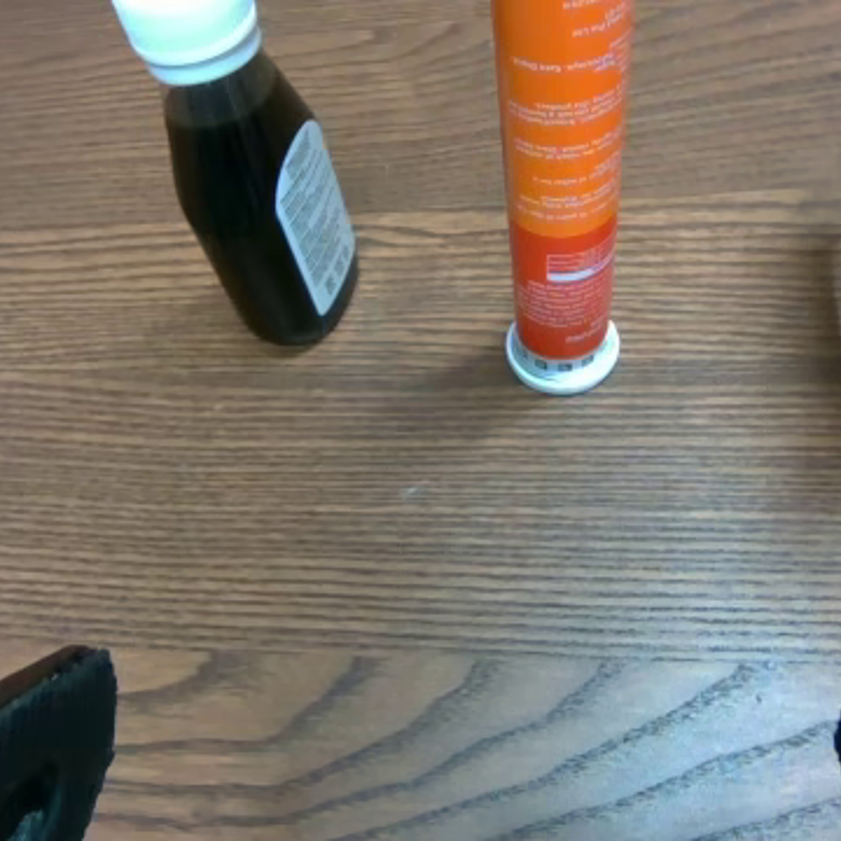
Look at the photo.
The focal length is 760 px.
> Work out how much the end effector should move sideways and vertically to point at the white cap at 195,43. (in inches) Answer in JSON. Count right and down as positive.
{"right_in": -2.5, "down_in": -2.9}
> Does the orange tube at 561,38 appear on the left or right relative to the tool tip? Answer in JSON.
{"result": "right"}
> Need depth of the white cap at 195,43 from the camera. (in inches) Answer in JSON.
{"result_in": 6.7}
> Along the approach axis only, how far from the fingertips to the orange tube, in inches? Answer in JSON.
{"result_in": 3.3}
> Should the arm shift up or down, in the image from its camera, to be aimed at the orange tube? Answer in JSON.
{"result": "up"}
